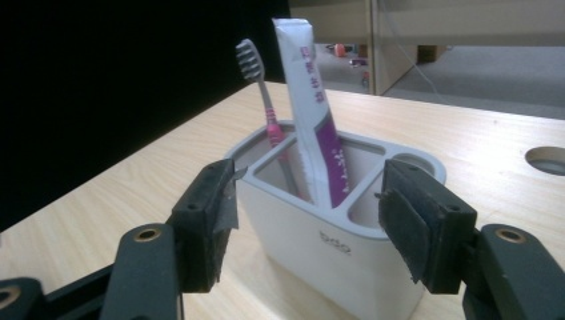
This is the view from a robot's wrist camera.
(1) Give the depth of the surface at 492,23 relative to the camera.
Solution: 122.3 cm
(2) Distance from camera to the surface at 189,19 minus distance to the surface at 40,252: what is it?
Solution: 40.3 cm
(3) Range to the surface at 228,75?
Solution: 91.2 cm
(4) Between the surface at 309,186 and the surface at 400,288, which is further from where the shot was taken?
Solution: the surface at 309,186
(5) Estimate the real-world distance between the surface at 228,75 and the surface at 400,288.
Solution: 84.9 cm
